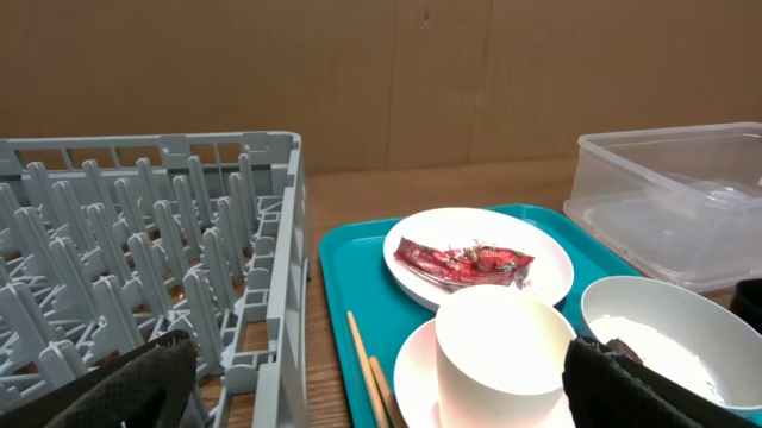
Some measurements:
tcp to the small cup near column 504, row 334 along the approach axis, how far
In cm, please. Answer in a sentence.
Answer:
The remaining forward travel before the fingers are even with the small cup near column 504, row 334 is 9.3 centimeters.
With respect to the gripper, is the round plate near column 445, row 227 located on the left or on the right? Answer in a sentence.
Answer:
To grasp the round plate near column 445, row 227, the jaws have to slide right.
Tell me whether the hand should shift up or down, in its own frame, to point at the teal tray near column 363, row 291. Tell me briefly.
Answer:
The gripper should go down.
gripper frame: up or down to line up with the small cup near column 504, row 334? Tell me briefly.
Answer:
Go down.
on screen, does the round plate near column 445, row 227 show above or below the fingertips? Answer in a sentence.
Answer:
The round plate near column 445, row 227 appears above the fingertips in the picture.
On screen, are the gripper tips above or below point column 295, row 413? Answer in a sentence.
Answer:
The gripper tips appear above point column 295, row 413 in the picture.
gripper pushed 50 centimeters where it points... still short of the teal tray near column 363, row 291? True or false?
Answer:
false
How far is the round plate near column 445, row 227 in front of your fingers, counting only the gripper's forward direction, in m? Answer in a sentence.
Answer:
In the pointing direction, the distance still to close between the jaws and the round plate near column 445, row 227 is 0.329 meters.
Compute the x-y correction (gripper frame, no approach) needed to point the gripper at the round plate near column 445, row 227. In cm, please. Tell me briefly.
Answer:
The gripper should go 7.4 centimeters right and 14.0 centimeters down.
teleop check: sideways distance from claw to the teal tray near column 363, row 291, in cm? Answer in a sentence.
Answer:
I need to move sideways to line up with the teal tray near column 363, row 291, and the move is 1.7 centimeters left.
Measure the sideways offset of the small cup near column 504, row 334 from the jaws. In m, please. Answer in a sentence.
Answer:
The arm's lateral step to align the jaws with the small cup near column 504, row 334 is 0.069 meters right.
